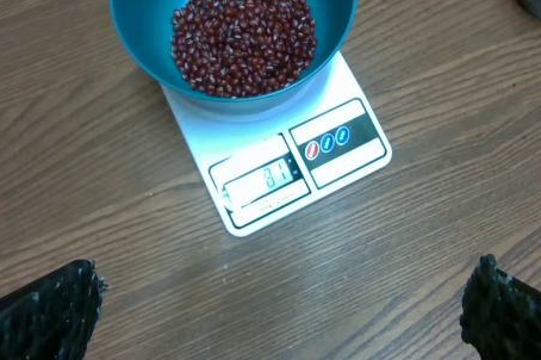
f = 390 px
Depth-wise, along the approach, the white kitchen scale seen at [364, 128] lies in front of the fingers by 0.231 m.
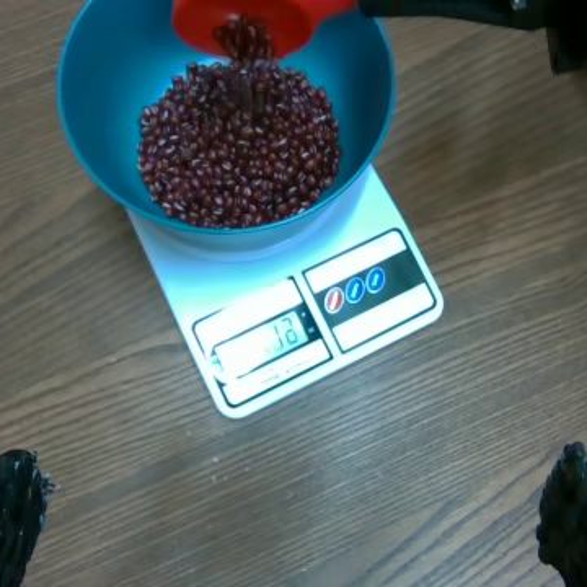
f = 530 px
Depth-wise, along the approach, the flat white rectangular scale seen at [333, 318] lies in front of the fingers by 0.210 m.
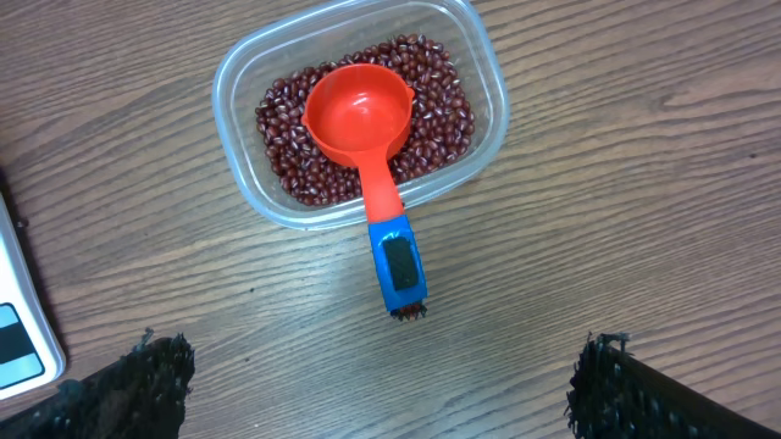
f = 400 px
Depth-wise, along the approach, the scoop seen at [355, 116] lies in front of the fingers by 0.189 m.
